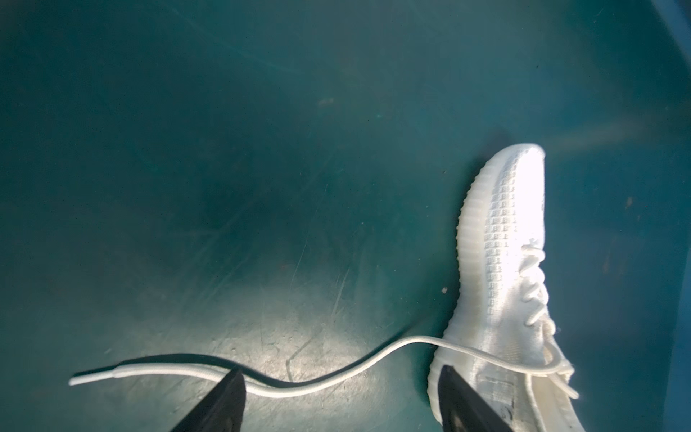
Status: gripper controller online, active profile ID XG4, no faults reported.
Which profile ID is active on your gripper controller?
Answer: The active profile ID is XG4.
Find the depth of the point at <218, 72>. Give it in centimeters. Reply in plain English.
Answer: It's roughly 14 centimetres from the lens.
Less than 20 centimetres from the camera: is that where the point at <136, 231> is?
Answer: yep
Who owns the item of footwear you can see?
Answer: I can't tell from the photo who owns it.
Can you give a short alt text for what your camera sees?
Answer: A shoe lies on its side with one lace trailing across a scuffed surface, with dark gripper tips at the bottom edge.
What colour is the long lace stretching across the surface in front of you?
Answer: The lace is white.
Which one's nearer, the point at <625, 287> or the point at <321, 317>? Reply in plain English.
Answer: The point at <321, 317> is closer.
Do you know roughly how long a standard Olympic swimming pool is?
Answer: An Olympic swimming pool is 50 metres long.
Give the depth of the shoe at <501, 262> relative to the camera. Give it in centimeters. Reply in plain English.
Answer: The shoe at <501, 262> sits about 18 centimetres away.
